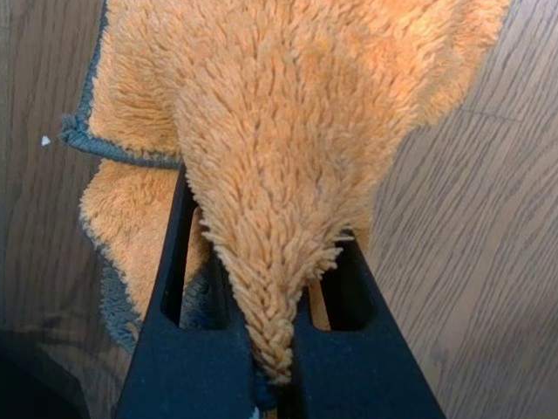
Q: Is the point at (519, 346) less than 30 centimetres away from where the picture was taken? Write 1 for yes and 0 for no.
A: 0
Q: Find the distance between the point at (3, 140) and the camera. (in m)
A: ~0.407 metres.
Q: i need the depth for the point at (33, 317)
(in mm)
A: ~485 millimetres.
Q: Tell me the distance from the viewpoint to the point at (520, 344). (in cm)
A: ~50.4 centimetres.
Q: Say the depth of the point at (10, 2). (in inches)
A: ~14.1 inches.
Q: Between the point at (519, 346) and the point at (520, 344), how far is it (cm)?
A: ~0.3 centimetres.
